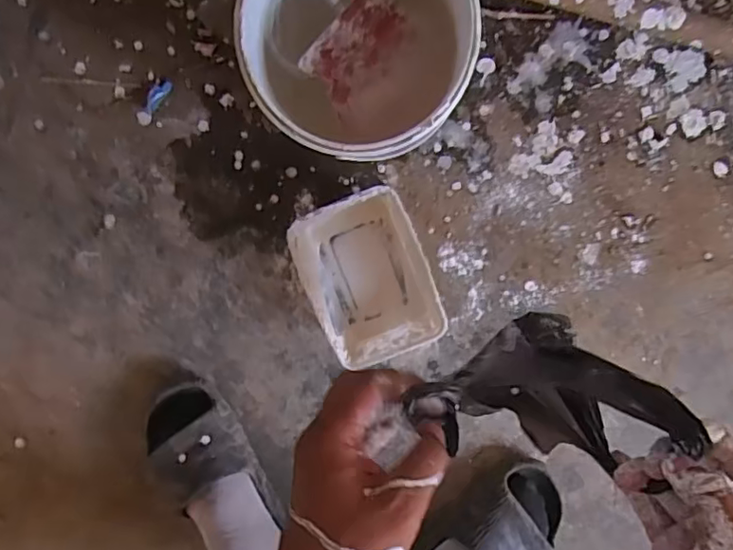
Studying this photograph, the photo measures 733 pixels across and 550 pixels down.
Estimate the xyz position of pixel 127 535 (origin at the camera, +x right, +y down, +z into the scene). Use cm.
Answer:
(-29.3, 31.9, 72.5)

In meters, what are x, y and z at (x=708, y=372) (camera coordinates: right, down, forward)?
(0.388, 0.110, 0.670)

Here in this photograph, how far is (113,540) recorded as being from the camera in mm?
726

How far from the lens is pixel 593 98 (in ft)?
2.03

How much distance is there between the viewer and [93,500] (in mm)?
726

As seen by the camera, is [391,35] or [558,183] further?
[558,183]

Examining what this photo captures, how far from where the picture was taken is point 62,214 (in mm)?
662

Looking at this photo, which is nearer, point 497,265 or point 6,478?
point 497,265

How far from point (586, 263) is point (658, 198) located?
3.93 inches

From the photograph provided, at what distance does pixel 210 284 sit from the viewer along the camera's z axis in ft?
2.19

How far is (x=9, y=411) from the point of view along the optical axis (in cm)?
70.0

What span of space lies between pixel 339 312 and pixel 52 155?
1.178ft

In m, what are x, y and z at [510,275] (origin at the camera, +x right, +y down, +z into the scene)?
(0.159, 0.001, 0.653)

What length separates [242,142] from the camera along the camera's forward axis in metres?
0.65

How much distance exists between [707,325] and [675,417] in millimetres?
393

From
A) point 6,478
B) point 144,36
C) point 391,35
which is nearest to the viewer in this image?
point 391,35

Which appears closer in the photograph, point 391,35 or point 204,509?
point 391,35

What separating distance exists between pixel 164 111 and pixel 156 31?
8.2cm

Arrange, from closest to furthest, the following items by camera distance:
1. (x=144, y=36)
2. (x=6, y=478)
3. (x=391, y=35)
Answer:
(x=391, y=35) → (x=144, y=36) → (x=6, y=478)

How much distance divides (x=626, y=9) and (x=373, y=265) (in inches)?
13.86

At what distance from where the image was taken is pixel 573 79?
0.62m

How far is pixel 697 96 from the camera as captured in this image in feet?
2.02

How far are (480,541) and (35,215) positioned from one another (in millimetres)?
607
